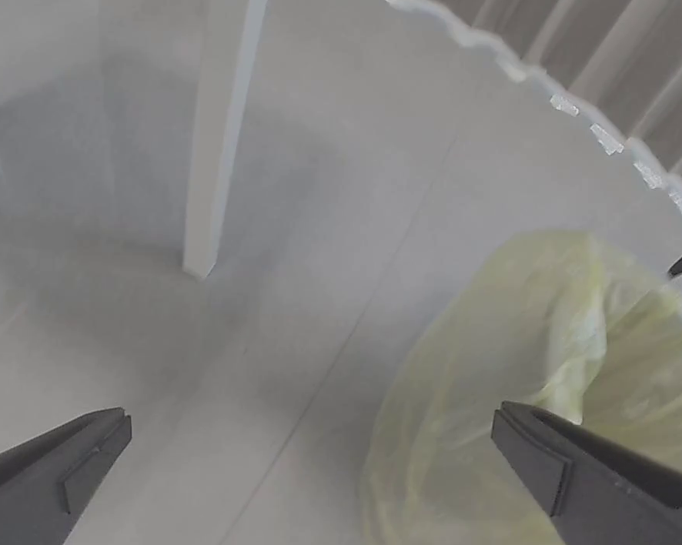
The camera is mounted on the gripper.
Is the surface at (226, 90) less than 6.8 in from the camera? no
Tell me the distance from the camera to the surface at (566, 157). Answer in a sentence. Its depth is about 34.9 in.
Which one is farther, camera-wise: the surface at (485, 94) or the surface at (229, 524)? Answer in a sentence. That would be the surface at (485, 94).
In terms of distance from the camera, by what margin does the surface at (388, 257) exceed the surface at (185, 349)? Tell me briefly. 6.0 in more distance.
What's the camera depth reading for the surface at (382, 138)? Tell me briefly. 25.5 in or so.
